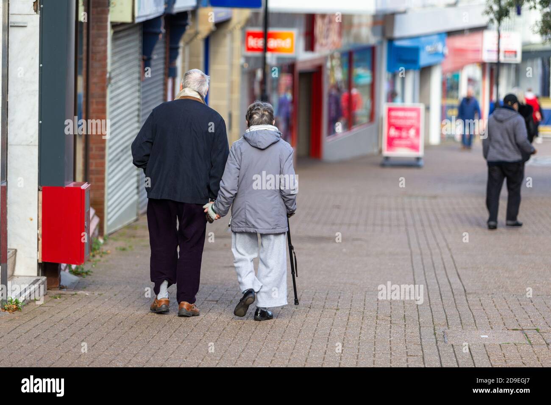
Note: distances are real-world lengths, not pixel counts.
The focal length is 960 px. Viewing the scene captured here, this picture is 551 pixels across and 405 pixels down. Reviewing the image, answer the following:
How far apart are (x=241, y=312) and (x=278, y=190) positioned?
90 centimetres

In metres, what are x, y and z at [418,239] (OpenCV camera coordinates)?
(1.75, 0.45, 11.67)

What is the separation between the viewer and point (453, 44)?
3634 cm

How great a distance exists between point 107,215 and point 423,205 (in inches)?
234

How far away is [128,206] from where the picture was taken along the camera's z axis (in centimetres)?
1248

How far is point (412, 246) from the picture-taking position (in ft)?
36.3

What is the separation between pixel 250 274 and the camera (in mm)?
6844

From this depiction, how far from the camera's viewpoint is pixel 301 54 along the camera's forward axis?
22.4m

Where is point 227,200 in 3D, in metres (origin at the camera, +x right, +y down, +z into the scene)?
(-0.33, -0.02, 6.70)

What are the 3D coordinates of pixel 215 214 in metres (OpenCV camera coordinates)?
(-0.42, 0.08, 6.72)

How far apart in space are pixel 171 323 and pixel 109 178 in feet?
16.5

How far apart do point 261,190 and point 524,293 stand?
9.11ft

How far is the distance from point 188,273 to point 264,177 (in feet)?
2.90

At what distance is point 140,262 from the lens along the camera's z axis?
9.57 meters

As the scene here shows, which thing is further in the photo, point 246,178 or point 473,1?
point 473,1

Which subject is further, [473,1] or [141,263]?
[473,1]

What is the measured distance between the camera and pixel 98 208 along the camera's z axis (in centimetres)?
1091

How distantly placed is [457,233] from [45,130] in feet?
20.4

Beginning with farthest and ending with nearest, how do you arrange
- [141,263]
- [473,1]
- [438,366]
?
[473,1], [141,263], [438,366]

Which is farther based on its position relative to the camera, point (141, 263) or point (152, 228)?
point (141, 263)

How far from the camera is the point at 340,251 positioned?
10.6 meters

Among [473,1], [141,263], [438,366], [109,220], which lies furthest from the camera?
[473,1]

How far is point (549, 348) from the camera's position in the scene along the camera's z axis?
6148mm
